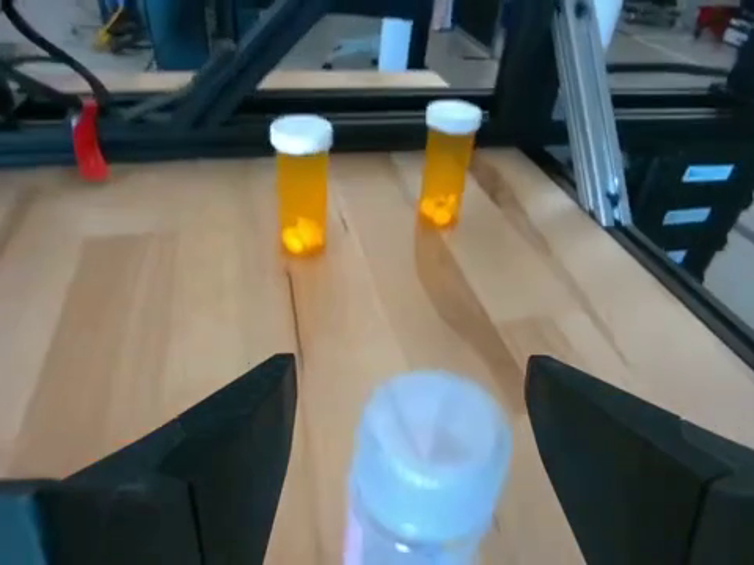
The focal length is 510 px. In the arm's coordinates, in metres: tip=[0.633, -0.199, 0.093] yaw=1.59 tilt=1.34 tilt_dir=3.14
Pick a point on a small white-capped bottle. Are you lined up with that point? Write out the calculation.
Small white-capped bottle: pixel (424, 457)
Spot straight below the gripper: (411, 390)
Offset right in the image ≈ 0.002 m
Offset up in the image ≈ -0.016 m
Image right, in the arm's axes = (cos(yaw), sin(yaw)) = (cos(1.59), sin(1.59)) = (-0.019, 1.000)
Image up, in the arm's axes = (-sin(yaw), cos(yaw)) = (-1.000, -0.019)
Move = offset right × image right + offset up × image up = 0.002 × (-0.019, 1.000) + (-0.016) × (-1.000, -0.019) = (0.016, 0.002) m
Goal = tip + move = (0.633, -0.199) + (0.016, 0.002) = (0.649, -0.197) m
Distance to move = √(0.016² + 0.002²) = 0.016 m
Lined up (within 0.02 m)? 0.016 < 0.02, so yes
